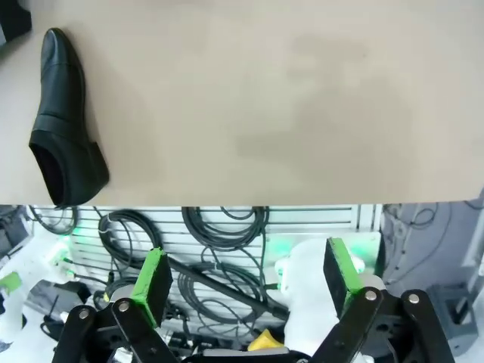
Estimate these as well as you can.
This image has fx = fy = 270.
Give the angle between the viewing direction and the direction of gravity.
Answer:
28 deg
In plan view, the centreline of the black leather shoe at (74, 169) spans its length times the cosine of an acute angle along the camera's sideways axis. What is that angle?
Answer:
80 deg
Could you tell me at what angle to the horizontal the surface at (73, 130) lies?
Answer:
86 deg
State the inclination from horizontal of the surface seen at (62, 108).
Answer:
62 deg
